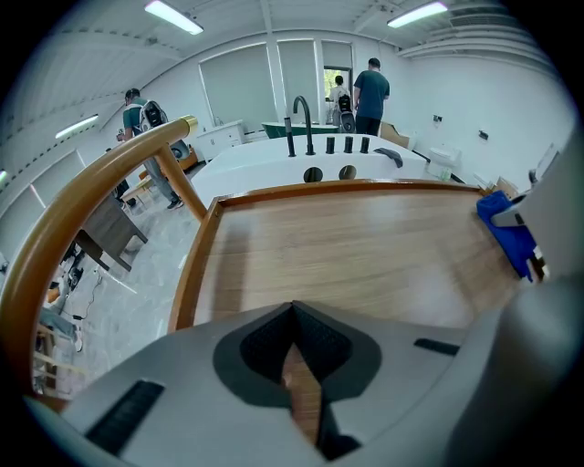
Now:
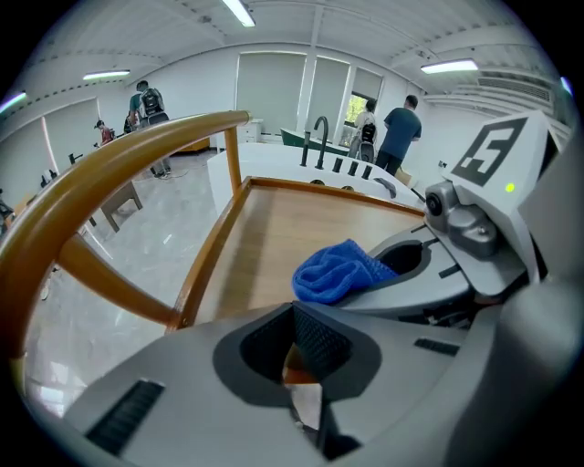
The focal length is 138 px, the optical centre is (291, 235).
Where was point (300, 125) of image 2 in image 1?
[281, 114]
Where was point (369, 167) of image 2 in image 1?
[365, 139]
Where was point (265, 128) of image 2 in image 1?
[247, 127]
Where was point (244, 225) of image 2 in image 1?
[215, 279]
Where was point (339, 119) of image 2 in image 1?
[319, 97]
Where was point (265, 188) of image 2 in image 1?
[240, 207]
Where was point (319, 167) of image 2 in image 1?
[310, 153]
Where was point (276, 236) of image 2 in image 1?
[257, 290]
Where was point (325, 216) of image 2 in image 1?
[326, 232]
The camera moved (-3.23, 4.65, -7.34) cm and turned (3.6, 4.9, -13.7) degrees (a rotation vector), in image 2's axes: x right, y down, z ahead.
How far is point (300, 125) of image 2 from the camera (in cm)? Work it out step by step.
In image 1: (281, 114)
Lens distortion: too large to triangulate
Depth by eye ≈ 288.7 cm
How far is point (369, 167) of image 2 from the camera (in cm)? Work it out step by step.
In image 1: (365, 139)
Lens distortion: too large to triangulate
Depth by eye ≈ 72.5 cm
